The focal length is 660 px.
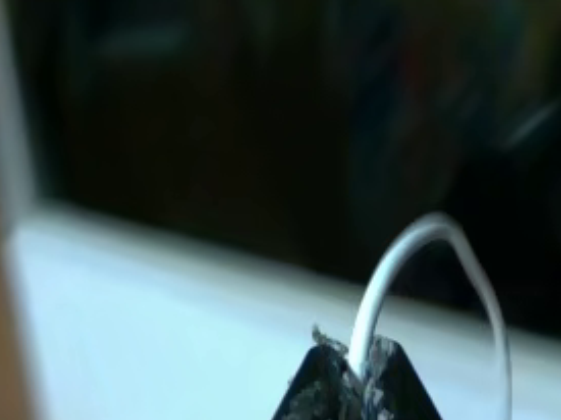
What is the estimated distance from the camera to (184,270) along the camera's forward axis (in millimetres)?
808

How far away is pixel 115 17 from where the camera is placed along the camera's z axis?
859 millimetres

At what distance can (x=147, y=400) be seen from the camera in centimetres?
90.5

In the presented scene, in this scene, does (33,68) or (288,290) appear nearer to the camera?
(288,290)

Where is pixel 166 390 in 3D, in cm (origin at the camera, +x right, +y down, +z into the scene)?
(-14.2, 22.8, 87.1)

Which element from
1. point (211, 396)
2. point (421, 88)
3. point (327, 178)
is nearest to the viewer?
point (421, 88)

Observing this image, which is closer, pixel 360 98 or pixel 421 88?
pixel 421 88

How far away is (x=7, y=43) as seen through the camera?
3.125 feet

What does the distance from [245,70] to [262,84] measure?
0.028m

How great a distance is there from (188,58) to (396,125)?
0.945 ft

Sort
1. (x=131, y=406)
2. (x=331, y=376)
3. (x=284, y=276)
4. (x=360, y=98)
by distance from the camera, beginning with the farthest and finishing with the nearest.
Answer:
(x=131, y=406), (x=284, y=276), (x=360, y=98), (x=331, y=376)

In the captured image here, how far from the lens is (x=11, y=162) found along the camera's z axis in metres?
0.991

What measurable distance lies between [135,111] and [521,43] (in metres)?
0.520

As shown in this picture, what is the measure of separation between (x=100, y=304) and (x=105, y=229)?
0.103m

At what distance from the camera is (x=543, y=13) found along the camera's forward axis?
20.44 inches

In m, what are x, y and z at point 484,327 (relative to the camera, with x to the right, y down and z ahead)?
(0.190, 0.108, 0.605)

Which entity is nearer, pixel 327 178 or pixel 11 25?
pixel 327 178

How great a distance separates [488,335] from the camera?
59.3 cm

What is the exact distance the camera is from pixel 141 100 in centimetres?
86.5

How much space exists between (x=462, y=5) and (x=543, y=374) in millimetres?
323

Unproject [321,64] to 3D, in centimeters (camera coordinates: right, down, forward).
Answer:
(4.3, -15.0, 67.3)

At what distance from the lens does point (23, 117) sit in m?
0.993

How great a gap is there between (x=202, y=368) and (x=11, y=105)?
1.562 ft
